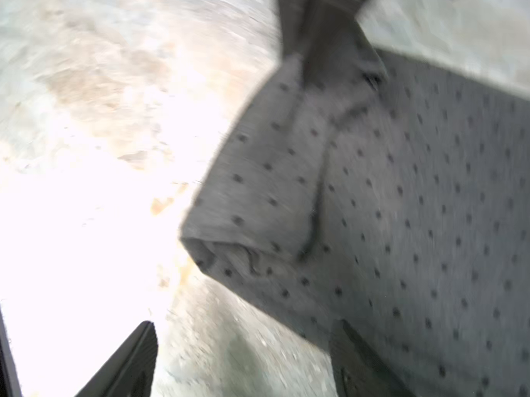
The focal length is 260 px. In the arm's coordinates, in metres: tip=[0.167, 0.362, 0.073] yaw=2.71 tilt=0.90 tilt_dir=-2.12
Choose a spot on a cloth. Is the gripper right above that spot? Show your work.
Cloth: pixel (421, 219)
Going straight down, the gripper lands at: (220, 327)
Offset right in the picture ≈ 0.141 m
Offset up in the picture ≈ 0.066 m
Picture right, in the arm's axes = (cos(yaw), sin(yaw)) = (cos(2.71), sin(2.71)) = (-0.908, 0.418)
Picture up, in the arm's axes = (-sin(yaw), cos(yaw)) = (-0.418, -0.908)
Move = offset right × picture right + offset up × picture up = 0.141 × (-0.908, 0.418) + 0.066 × (-0.418, -0.908) = (-0.156, -0.001) m
New position = tip + move = (0.167, 0.362) + (-0.156, -0.001) = (0.011, 0.361) m
Length of the move = √((-0.156)² + (-0.001)²) = 0.156 m
Lined up (within 0.02 m)? 0.156 ≥ 0.02, so no
